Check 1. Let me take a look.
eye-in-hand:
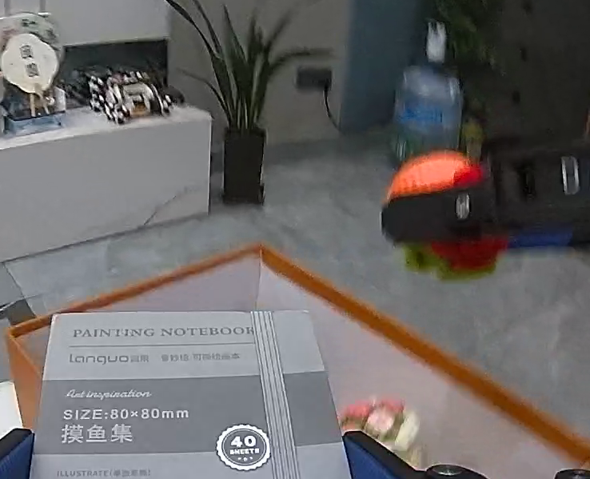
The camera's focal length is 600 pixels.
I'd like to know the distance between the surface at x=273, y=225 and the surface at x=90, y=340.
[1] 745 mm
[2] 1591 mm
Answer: [2] 1591 mm
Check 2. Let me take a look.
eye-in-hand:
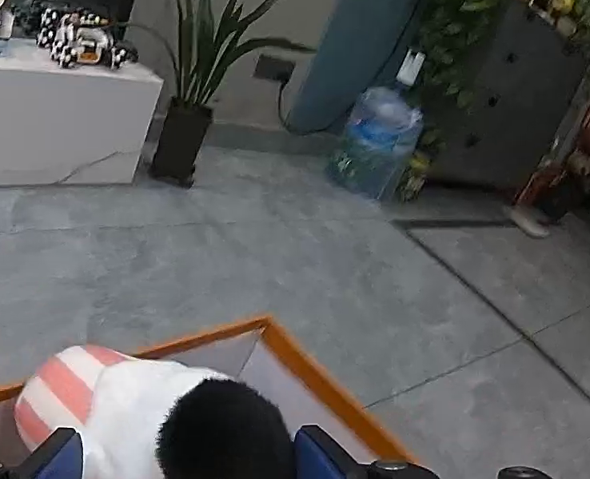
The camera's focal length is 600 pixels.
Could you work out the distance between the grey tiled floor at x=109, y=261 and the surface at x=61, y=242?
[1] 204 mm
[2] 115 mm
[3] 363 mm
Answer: [2] 115 mm
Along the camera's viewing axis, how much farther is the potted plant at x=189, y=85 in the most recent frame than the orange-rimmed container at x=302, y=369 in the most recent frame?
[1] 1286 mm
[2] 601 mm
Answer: [1] 1286 mm
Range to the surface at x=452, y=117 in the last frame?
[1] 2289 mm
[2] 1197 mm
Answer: [1] 2289 mm
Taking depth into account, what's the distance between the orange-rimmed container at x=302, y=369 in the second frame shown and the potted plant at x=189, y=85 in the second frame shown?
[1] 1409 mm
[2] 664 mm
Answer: [1] 1409 mm
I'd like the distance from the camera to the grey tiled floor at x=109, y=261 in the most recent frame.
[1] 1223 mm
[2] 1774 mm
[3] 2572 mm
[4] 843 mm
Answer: [1] 1223 mm
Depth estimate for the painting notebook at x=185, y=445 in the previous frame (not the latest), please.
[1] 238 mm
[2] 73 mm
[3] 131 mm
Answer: [3] 131 mm
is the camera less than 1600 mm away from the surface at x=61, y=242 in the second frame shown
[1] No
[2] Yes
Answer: [2] Yes
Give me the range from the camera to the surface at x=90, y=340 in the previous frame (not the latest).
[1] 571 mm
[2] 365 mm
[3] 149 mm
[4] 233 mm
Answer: [3] 149 mm
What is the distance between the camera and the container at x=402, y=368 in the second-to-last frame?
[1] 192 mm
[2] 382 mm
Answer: [2] 382 mm
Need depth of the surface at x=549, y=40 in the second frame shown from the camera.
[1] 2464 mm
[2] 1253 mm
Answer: [1] 2464 mm
